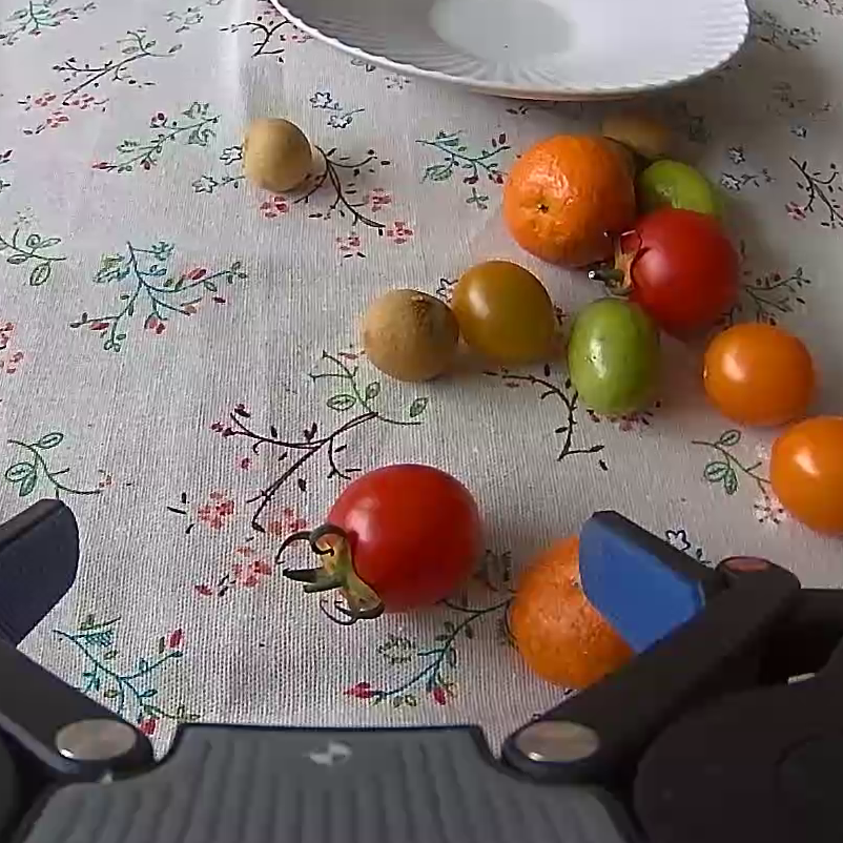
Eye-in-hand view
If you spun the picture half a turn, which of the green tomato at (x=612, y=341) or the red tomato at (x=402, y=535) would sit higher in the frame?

the red tomato

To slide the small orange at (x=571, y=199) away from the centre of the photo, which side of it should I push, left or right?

left

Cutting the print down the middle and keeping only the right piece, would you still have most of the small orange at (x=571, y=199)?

yes

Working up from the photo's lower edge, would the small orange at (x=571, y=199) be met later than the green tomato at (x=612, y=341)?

yes

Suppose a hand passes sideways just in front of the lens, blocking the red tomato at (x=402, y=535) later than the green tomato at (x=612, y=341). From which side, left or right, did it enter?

right

